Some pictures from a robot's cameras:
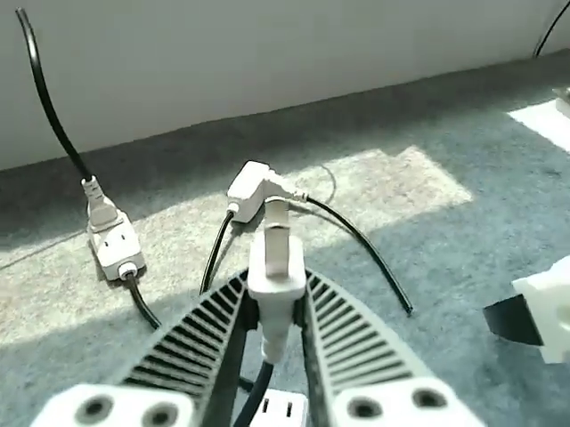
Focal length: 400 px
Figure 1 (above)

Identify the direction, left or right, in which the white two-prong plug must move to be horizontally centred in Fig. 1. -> right
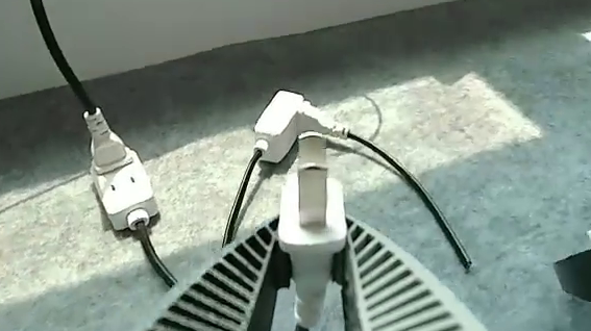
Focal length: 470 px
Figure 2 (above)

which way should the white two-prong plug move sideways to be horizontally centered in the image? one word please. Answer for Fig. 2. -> right
